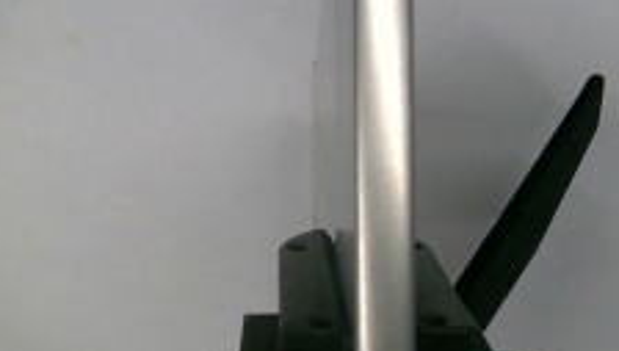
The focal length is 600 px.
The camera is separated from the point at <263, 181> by 24.6 centimeters.
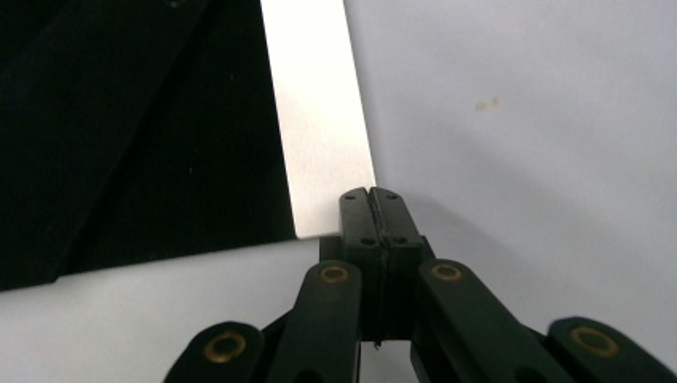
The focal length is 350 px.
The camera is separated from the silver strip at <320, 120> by 12.3 centimeters.
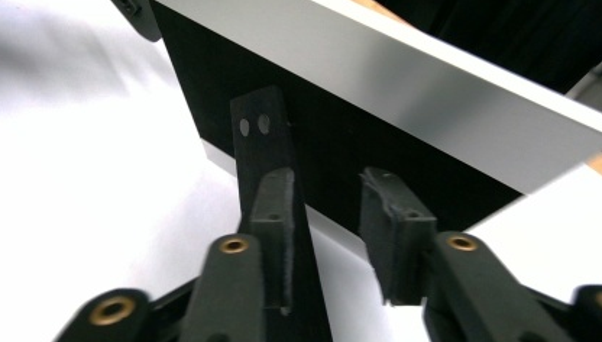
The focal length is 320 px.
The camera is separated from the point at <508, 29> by 172.1 centimeters.
